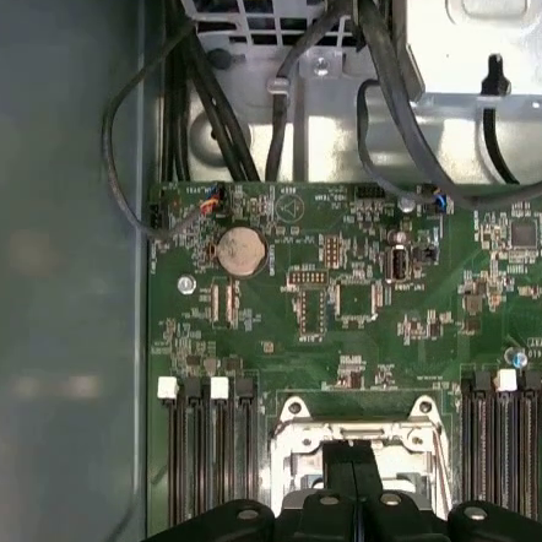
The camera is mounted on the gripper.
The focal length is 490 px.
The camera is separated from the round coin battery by 20.3 centimeters.
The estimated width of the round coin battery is 2.0 centimeters.
